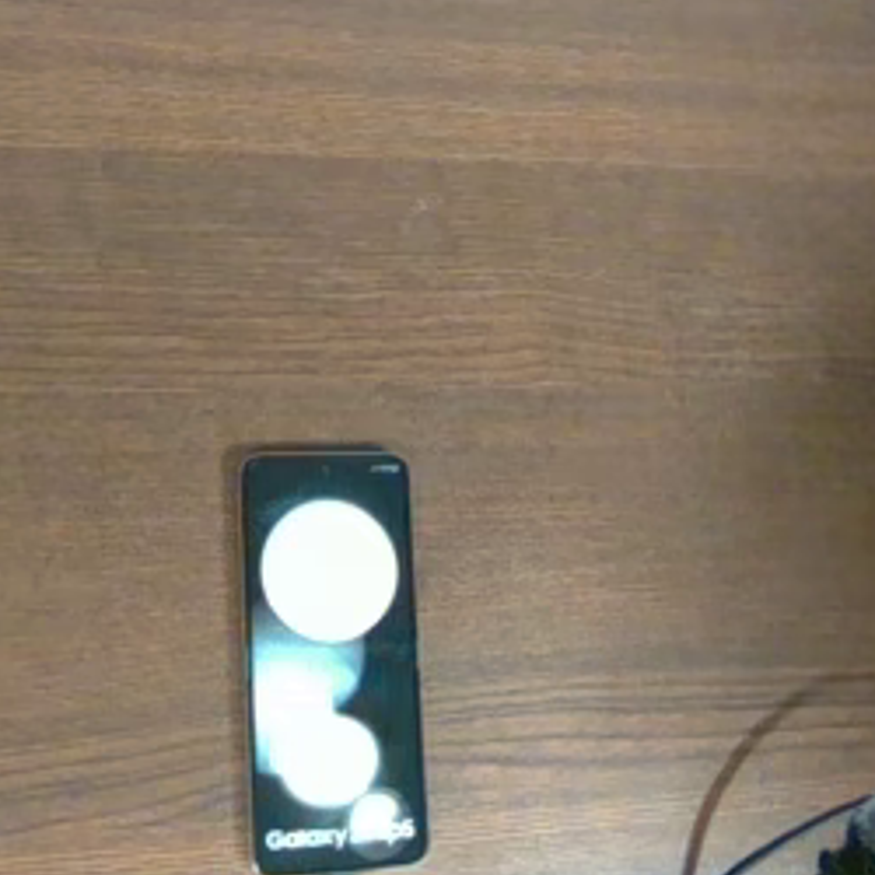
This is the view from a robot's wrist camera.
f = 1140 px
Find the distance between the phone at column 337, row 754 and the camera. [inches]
Looks like 17.7 inches.
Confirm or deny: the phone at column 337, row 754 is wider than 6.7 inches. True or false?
False
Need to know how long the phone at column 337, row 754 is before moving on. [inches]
I'd put the phone at column 337, row 754 at 6.5 inches.
